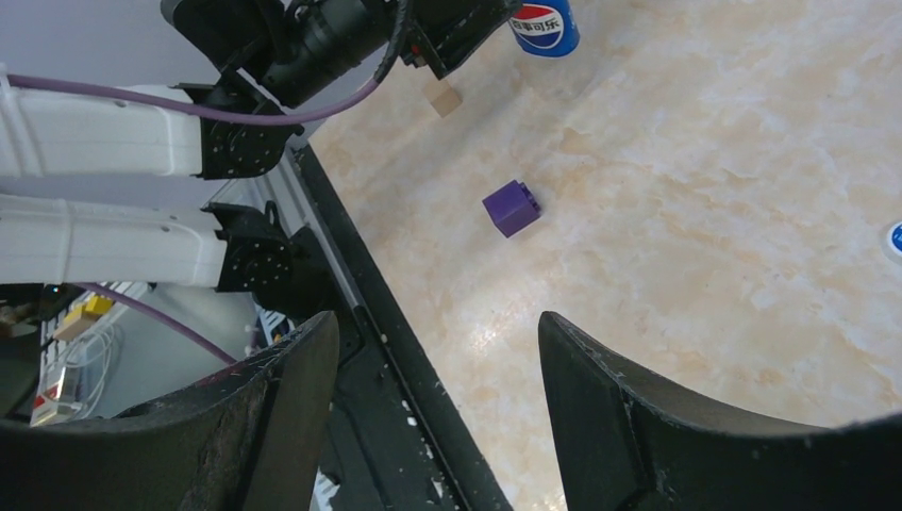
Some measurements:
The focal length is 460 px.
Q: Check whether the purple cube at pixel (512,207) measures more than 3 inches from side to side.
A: nope
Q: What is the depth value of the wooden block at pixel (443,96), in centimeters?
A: 53.4 centimeters
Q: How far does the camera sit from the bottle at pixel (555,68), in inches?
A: 19.6 inches
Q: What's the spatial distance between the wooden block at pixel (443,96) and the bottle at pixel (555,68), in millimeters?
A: 129 millimeters
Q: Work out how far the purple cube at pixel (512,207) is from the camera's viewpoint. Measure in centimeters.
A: 42.3 centimeters
